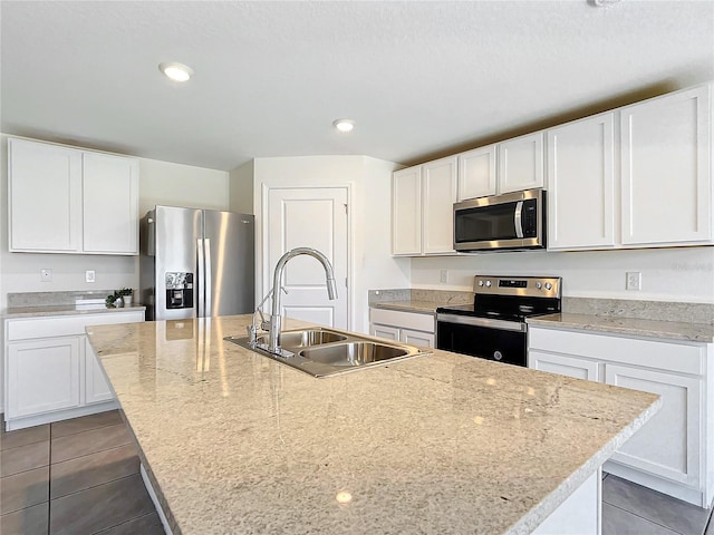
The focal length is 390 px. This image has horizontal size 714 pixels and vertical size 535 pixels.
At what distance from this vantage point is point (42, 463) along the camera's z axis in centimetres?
238

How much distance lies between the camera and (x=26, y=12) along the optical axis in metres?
1.64

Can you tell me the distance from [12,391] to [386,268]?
3075 mm

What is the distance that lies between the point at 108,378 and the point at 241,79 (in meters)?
1.73

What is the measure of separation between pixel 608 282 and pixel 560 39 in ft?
5.30

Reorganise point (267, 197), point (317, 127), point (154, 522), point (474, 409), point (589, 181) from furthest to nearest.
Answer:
point (267, 197) > point (317, 127) > point (589, 181) > point (154, 522) > point (474, 409)

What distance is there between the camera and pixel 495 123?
285 centimetres

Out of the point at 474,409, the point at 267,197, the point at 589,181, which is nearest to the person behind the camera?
the point at 474,409

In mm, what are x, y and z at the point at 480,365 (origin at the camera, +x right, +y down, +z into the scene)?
(408, 323, 1306)

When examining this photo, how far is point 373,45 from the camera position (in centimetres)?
187

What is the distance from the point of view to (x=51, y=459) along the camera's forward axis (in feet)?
7.95

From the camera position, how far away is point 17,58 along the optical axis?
1973 millimetres

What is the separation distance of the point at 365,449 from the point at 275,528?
238 mm

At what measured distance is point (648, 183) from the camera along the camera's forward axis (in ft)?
7.25

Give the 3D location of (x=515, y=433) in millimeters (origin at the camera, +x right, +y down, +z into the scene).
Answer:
(305, 318, 758)

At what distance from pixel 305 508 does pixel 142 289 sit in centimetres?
368

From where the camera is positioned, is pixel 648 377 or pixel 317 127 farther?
pixel 317 127

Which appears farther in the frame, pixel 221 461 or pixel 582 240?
pixel 582 240

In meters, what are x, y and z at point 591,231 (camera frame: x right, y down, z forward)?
(1.46, -0.23, 2.46)

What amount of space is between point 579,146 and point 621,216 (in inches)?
20.7

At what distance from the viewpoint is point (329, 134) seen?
310 centimetres

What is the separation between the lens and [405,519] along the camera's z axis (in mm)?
493

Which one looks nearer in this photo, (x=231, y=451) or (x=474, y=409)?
(x=231, y=451)
